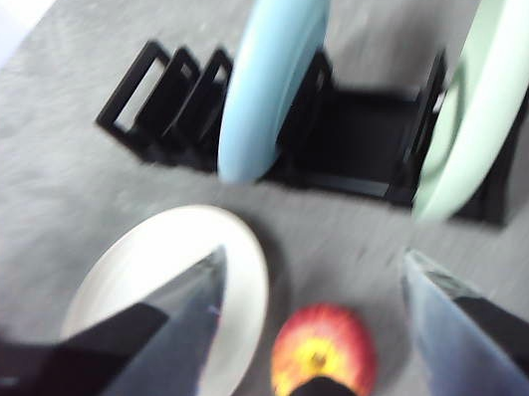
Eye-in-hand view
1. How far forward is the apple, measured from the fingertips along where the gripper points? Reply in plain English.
Still 117 mm.
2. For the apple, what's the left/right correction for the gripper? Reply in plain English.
6 mm to the right to line up with the apple.
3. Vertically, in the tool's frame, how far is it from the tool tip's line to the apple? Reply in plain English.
About 133 mm down.
